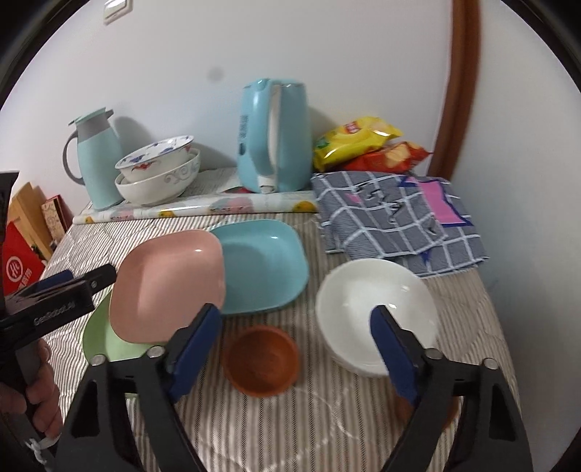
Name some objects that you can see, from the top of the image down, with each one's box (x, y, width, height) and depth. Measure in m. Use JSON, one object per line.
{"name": "blue electric kettle", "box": [237, 78, 75, 115], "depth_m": 0.322}
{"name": "yellow snack bag", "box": [313, 116, 90, 56], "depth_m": 0.372}
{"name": "white bowl", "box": [115, 135, 79, 48], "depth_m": 0.306}
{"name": "red snack bag", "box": [337, 141, 94, 32], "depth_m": 0.320}
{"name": "white bowl", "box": [115, 149, 85, 57], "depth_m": 0.340}
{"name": "gray plaid cloth", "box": [311, 171, 176, 105], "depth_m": 0.286}
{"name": "blue plate", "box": [211, 219, 98, 95], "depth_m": 0.287}
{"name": "pink plate", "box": [109, 230, 117, 114], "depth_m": 0.228}
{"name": "white bowl", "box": [316, 259, 123, 118], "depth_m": 0.226}
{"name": "brown bowl", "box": [222, 325, 78, 73], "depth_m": 0.203}

